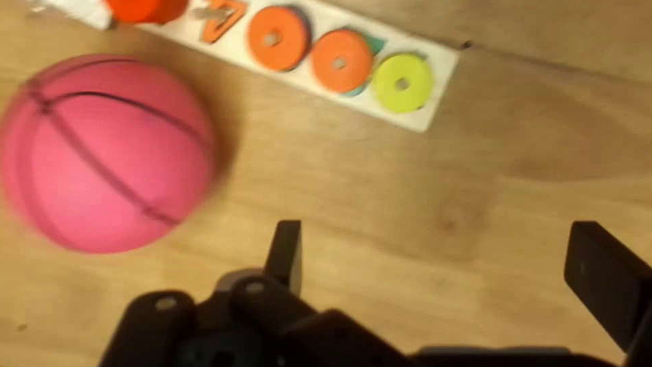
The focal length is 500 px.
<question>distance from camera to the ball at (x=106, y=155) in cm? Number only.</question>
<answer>27.8</answer>
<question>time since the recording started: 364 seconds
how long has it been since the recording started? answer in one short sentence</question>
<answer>it's been 364 seconds since the recording started.</answer>
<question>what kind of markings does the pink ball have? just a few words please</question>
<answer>dark curved lines, like a basketball</answer>
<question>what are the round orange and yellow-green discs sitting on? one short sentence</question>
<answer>they're sitting on a pale, whitish board.</answer>
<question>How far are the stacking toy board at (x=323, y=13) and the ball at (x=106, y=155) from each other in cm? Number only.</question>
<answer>15.2</answer>
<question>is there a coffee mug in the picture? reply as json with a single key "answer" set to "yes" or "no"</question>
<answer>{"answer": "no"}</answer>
